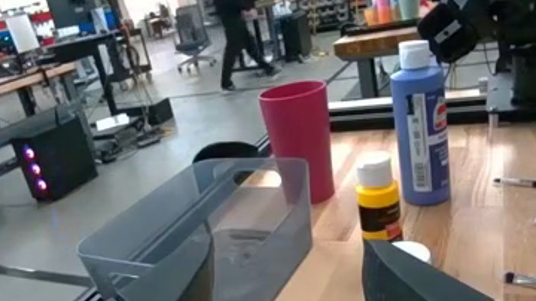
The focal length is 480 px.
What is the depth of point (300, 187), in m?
0.471
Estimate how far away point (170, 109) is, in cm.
481.0
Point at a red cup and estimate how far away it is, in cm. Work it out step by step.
Location: (294, 103)
Edge pixels: (272, 145), (330, 140)
Span in the image = sqrt((330 - 272)**2 + (145 - 140)**2) = 58 px
Real span ~ 6.5 cm
Depth = focal length * real span / span in the image = 480 * 6.5 / 58 = 53.8 cm
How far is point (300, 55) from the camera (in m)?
5.175
